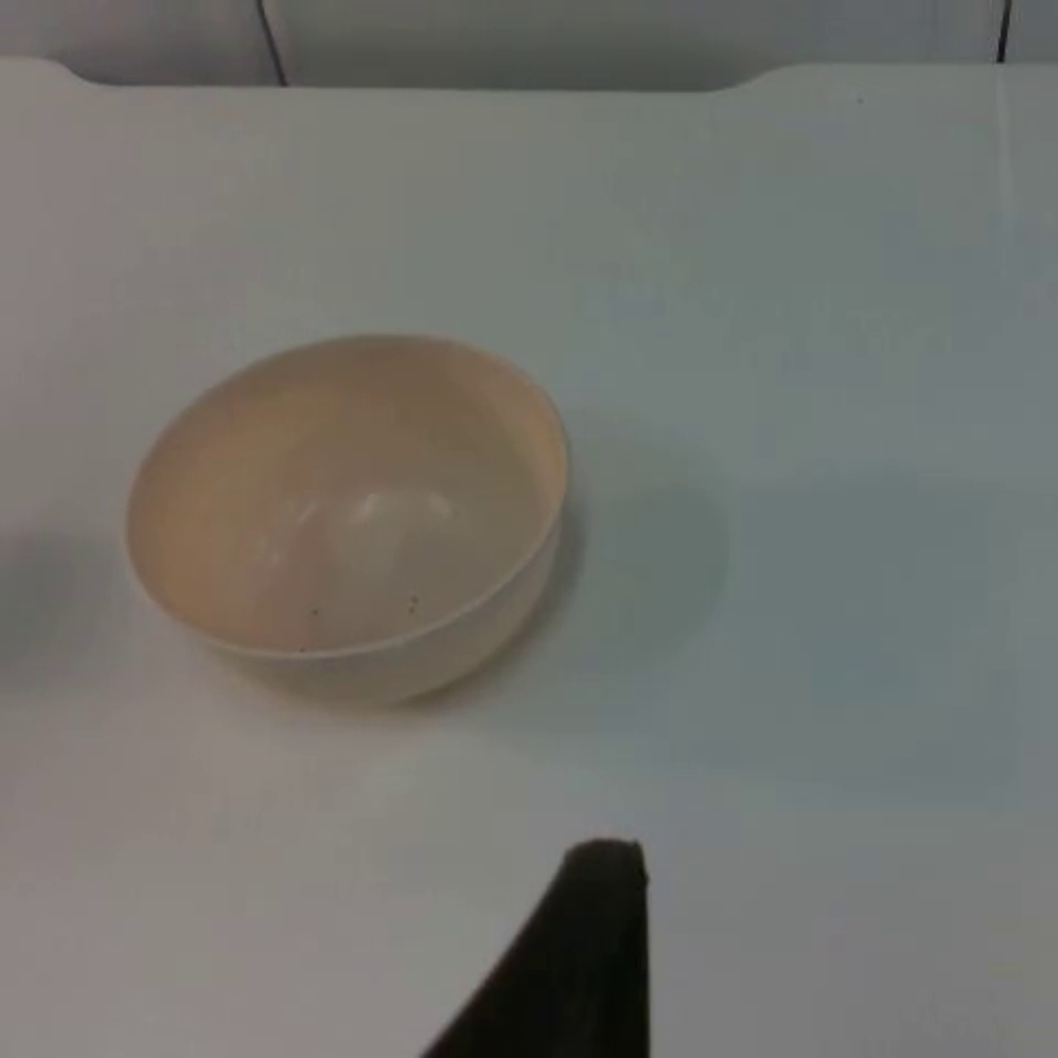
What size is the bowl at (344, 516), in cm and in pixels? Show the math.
True span ~ 13.9 cm
Opposite edges: (129, 503), (558, 529)
Span in the image = sqrt((558 - 129)**2 + (529 - 503)**2) = 430 px
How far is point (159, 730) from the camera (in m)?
0.464
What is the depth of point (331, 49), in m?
0.748
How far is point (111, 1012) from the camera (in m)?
0.401
